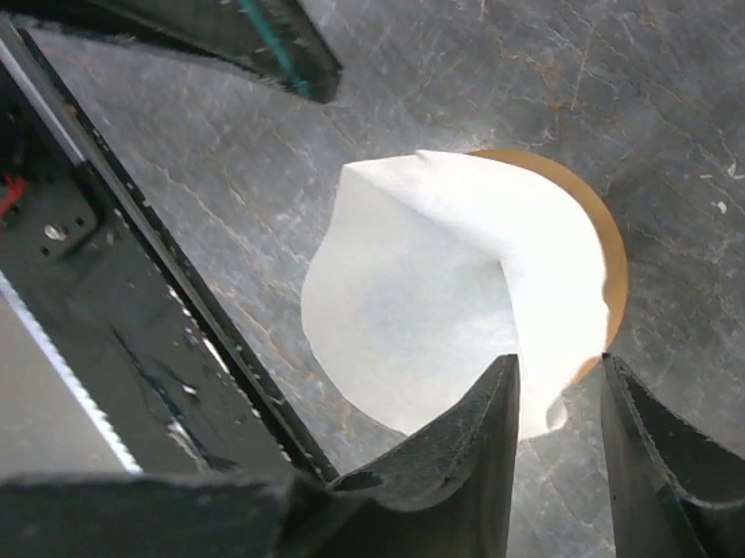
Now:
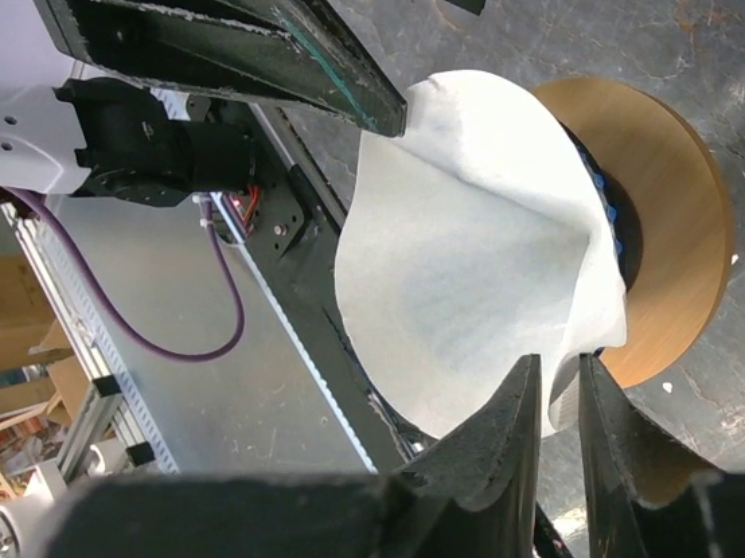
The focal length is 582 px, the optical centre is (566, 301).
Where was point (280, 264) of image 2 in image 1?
[48, 272]
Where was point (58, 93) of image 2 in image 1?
out of view
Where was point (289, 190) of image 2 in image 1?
[76, 188]
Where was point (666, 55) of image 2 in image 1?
[534, 126]
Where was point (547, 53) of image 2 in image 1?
[424, 102]
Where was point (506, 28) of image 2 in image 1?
[382, 71]
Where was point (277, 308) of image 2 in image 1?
[32, 325]
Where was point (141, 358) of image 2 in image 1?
out of view
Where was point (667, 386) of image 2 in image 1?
hidden
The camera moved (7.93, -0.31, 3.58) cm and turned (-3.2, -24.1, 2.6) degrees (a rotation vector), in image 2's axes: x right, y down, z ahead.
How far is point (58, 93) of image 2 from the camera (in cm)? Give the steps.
Match in image 1: out of view, so can't triangulate
Depth by eye ≈ 40.8 cm
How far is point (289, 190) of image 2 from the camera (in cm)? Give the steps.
Match in image 1: (76, 188)
Lens distortion: too large to triangulate
Depth by eye ≈ 52.1 cm
